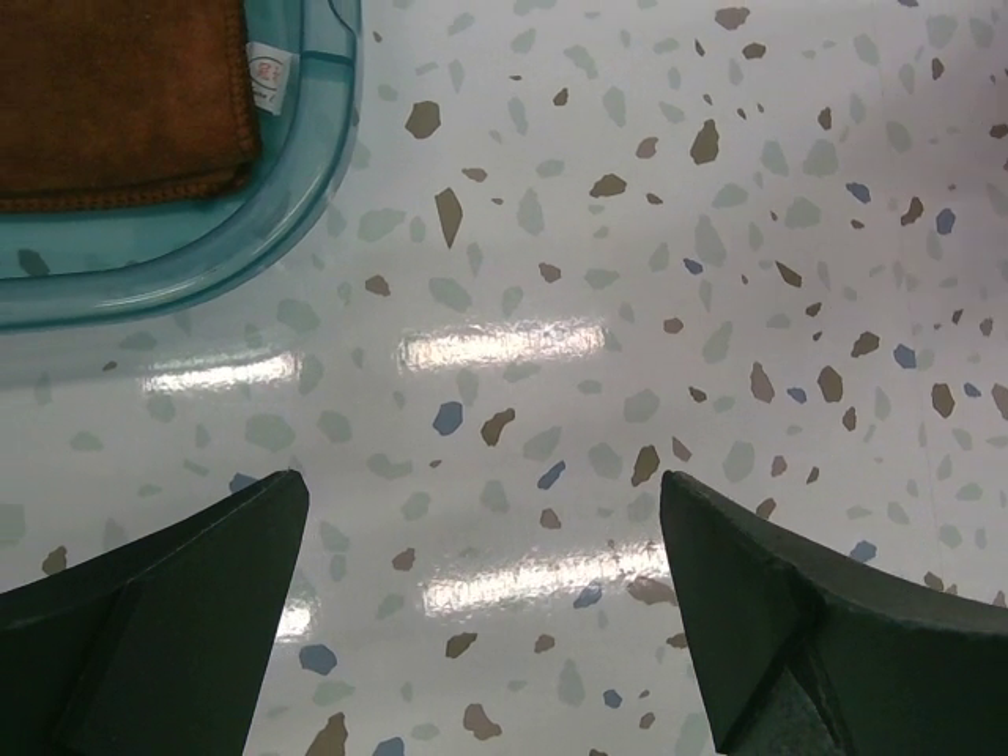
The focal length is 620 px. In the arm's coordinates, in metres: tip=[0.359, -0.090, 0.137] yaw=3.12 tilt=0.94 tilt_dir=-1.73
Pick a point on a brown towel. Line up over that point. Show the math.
Brown towel: pixel (128, 109)
Going straight down, the gripper lands at: (438, 462)
Error right in the picture ≈ -0.123 m
Error up in the picture ≈ 0.135 m
Picture right, in the arm's axes = (cos(yaw), sin(yaw)) = (cos(3.12), sin(3.12)) = (-1.000, 0.022)
Picture up, in the arm's axes = (-sin(yaw), cos(yaw)) = (-0.022, -1.000)
Move = error right · picture right + error up · picture up = -0.123 · (-1.000, 0.022) + 0.135 · (-0.022, -1.000) = (0.120, -0.138) m
Target = tip + move = (0.359, -0.090) + (0.120, -0.138) = (0.479, -0.228) m
Distance to move = √(0.120² + (-0.138)²) = 0.183 m
Lined up before moving (within 0.02 m)? 0.183 ≥ 0.02, so no
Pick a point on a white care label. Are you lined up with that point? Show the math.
White care label: pixel (271, 63)
Going straight down, the gripper lands at: (438, 462)
Error right in the picture ≈ -0.072 m
Error up in the picture ≈ 0.160 m
Picture right, in the arm's axes = (cos(yaw), sin(yaw)) = (cos(3.12), sin(3.12)) = (-1.000, 0.022)
Picture up, in the arm's axes = (-sin(yaw), cos(yaw)) = (-0.022, -1.000)
Move = error right · picture right + error up · picture up = -0.072 · (-1.000, 0.022) + 0.160 · (-0.022, -1.000) = (0.068, -0.162) m
Target = tip + move = (0.359, -0.090) + (0.068, -0.162) = (0.427, -0.252) m
Distance to move = √(0.068² + (-0.162)²) = 0.176 m
Lined up (within 0.02 m)? 0.176 ≥ 0.02, so no
